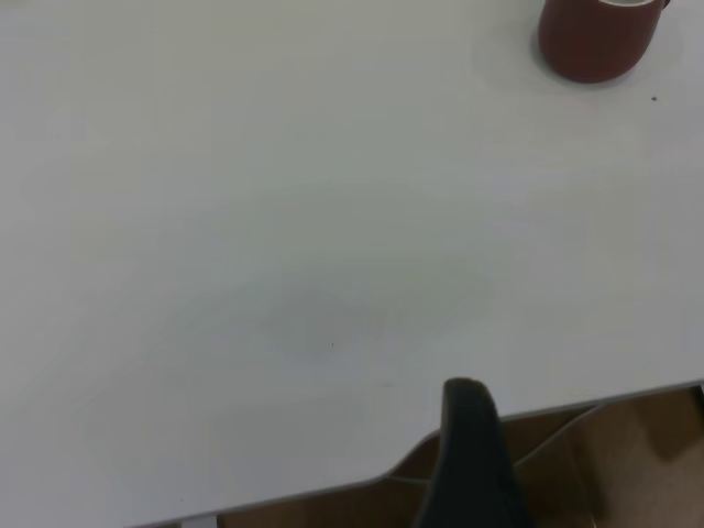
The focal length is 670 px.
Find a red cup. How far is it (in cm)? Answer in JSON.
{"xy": [594, 39], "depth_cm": 53.7}
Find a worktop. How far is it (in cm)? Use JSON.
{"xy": [276, 243], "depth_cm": 51.9}
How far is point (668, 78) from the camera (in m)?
0.592
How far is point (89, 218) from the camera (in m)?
0.528
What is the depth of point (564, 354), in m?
0.480
